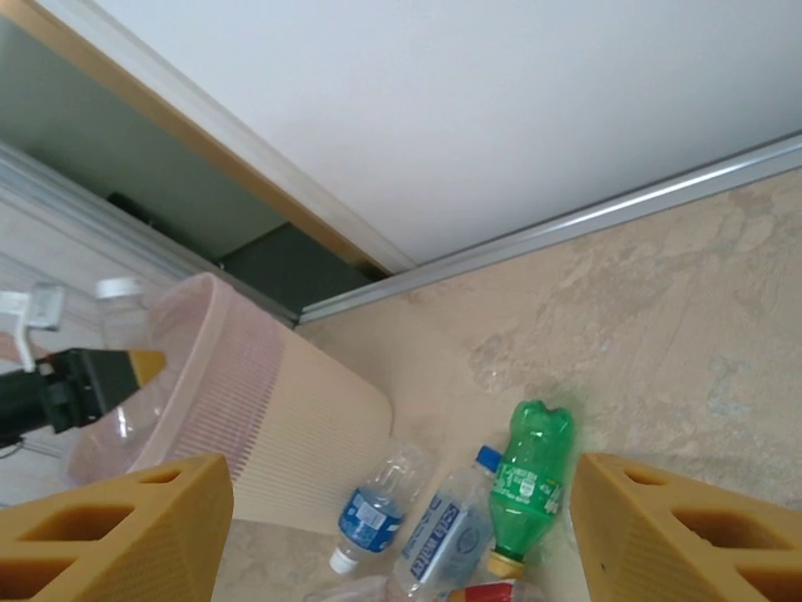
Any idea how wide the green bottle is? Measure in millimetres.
Somewhere near 59 millimetres.
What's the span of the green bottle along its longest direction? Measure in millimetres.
152 millimetres end to end.
